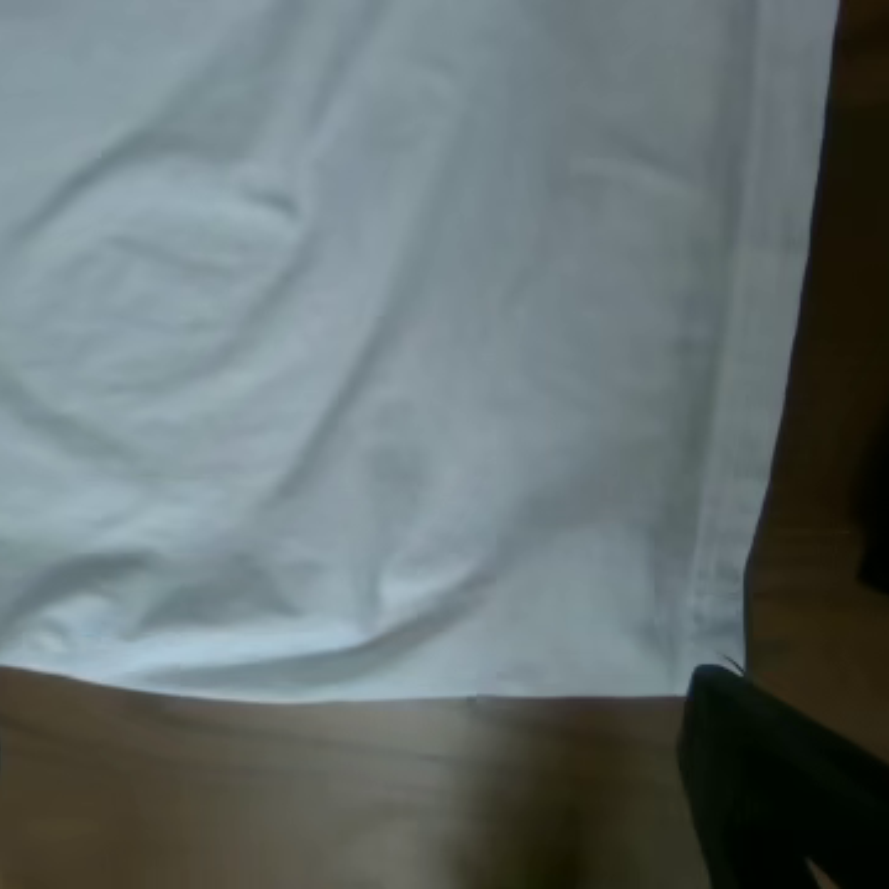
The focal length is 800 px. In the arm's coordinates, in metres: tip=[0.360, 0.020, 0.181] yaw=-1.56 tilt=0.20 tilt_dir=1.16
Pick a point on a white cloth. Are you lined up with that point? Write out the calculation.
White cloth: pixel (166, 344)
Going straight down, the gripper lands at: (436, 354)
Gap right in the picture ≈ -0.097 m
Gap up in the picture ≈ -0.002 m
Picture right, in the arm's axes = (cos(yaw), sin(yaw)) = (cos(-1.56), sin(-1.56)) = (0.011, -1.000)
Picture up, in the arm's axes = (-sin(yaw), cos(yaw)) = (1.000, 0.011)
Move = gap right × picture right + gap up × picture up = -0.097 × (0.011, -1.000) + (-0.002) × (1.000, 0.011) = (-0.003, 0.097) m
Goal = tip + move = (0.360, 0.020) + (-0.003, 0.097) = (0.357, 0.117) m
Distance to move = √((-0.003)² + 0.097²) = 0.097 m
Lined up (within 0.02 m)? 0.097 ≥ 0.02, so no
